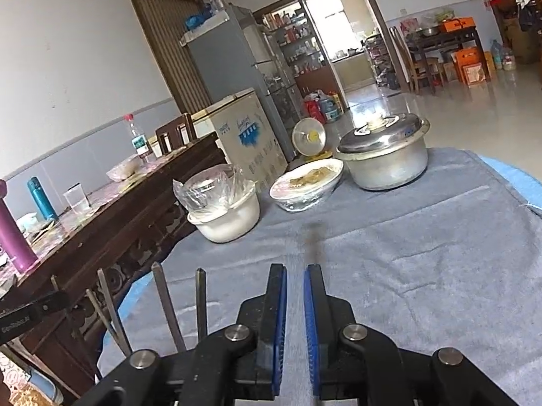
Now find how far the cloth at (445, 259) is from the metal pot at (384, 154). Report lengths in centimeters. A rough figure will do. 26 centimeters
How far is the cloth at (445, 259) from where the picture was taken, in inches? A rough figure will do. 15 inches
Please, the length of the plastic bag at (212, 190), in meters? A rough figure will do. 0.17 meters
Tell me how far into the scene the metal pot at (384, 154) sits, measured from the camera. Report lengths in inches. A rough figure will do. 22 inches
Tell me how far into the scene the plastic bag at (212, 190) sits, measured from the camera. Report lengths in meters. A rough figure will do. 0.66 meters
